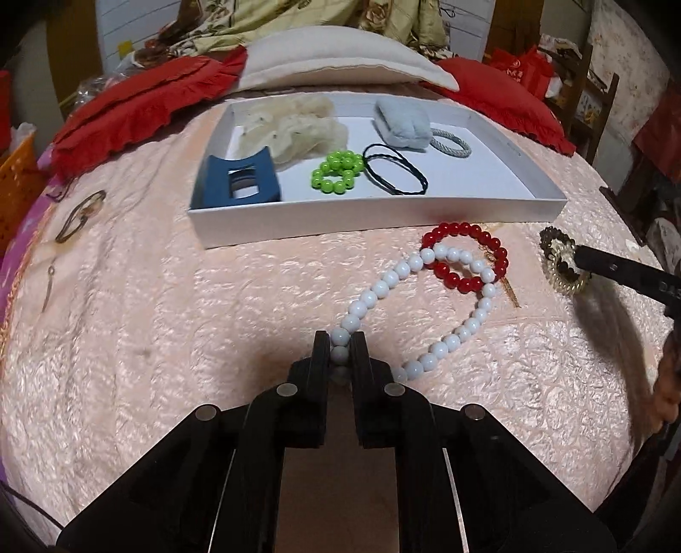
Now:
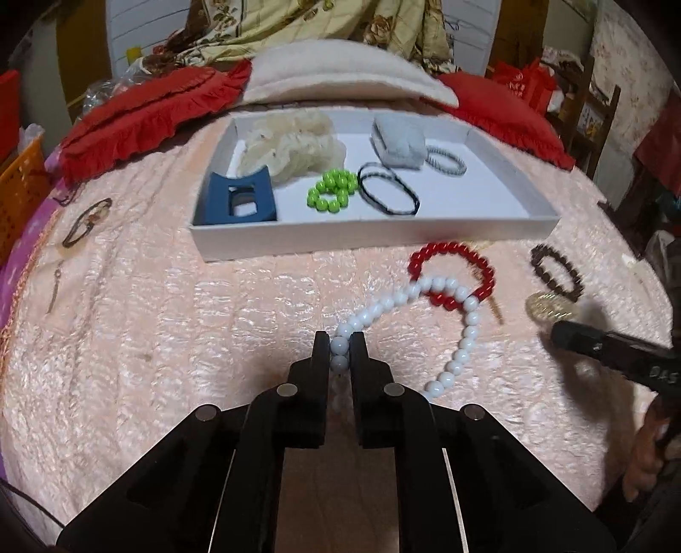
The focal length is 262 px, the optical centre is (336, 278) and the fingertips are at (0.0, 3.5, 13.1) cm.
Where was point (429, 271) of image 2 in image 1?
[441, 253]
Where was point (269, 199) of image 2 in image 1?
[271, 180]
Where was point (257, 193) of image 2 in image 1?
[258, 175]
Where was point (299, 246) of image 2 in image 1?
[305, 229]
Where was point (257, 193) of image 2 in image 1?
[259, 175]
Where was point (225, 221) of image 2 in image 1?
[226, 204]
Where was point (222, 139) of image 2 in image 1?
[219, 124]
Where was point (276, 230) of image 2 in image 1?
[279, 211]
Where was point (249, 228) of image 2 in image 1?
[251, 210]
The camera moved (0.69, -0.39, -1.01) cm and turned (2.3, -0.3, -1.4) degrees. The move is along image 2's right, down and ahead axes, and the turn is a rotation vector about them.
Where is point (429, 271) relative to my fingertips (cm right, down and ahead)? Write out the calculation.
Same point in image 1: (441, 253)
Lens distortion: too large to triangulate
Estimated depth ~ 17.9 cm
Right of the camera ~ 6.6 cm
Down from the camera ~ -0.5 cm
From the fingertips = (right, down, depth) - fingertips = (6.6, -0.5, 17.9) - (0.0, 3.5, 13.1) = (6.6, -4.0, 4.8) cm
Between the fingers? no
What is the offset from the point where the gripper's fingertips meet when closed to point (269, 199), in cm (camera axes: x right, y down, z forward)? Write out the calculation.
Same point in image 1: (271, 180)
Lens distortion: small
With the camera's turn undone = (271, 180) rotated by (-2.3, 0.3, 1.4) degrees = (276, 190)
Parallax in y = 190 - 199 = -9 px, too small to triangulate
Estimated depth ~ 16.9 cm
Right of the camera ~ -4.6 cm
Down from the camera ~ -5.4 cm
From the fingertips = (right, down, depth) - fingertips = (-4.6, -5.4, 16.9) - (0.0, 3.5, 13.1) = (-4.6, -8.9, 3.8) cm
Between the fingers? no
